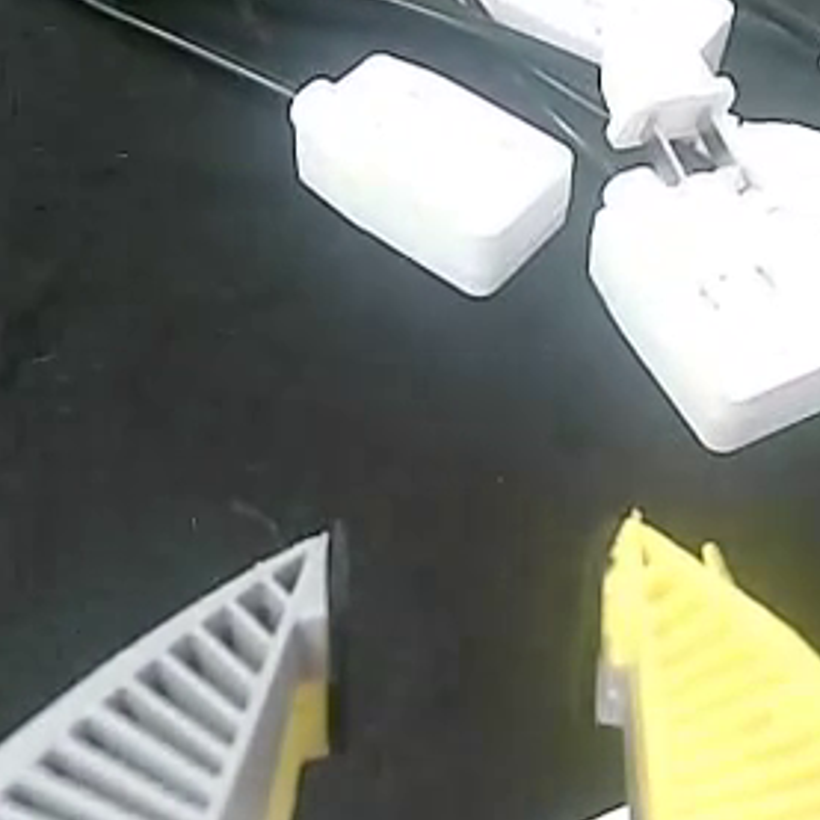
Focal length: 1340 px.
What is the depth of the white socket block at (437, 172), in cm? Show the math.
Real size ≈ 5.6 cm
Edge pixels: (302, 91), (548, 239)
Size in the image = √((548 - 302)² + (239 - 91)²) = 287 px
Distance = focal length × real size / size in the image = 1340 × 5.6 / 287 = 26.1 cm
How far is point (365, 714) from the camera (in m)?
0.21
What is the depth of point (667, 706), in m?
0.09
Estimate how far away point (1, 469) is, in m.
0.23
